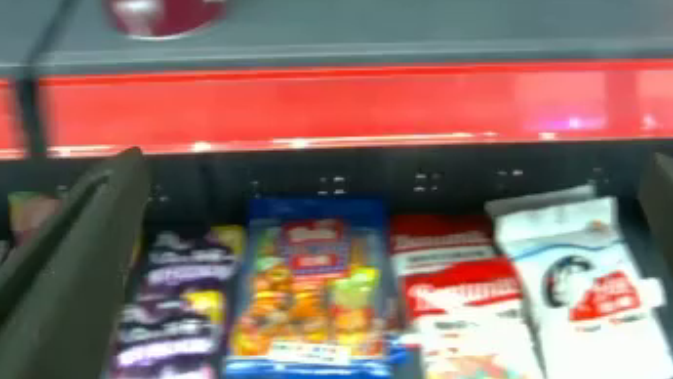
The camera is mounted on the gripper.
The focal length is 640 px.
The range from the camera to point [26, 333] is 83 millimeters.
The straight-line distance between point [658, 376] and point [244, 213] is 491 millimeters.
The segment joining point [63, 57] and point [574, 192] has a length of 627 millimeters.
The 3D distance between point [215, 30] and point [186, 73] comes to 38 millimeters.
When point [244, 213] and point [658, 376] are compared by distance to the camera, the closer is point [658, 376].
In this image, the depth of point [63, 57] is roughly 325 millimeters.
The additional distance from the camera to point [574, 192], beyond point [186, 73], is 459 millimeters.
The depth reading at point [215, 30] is 341 millimeters.
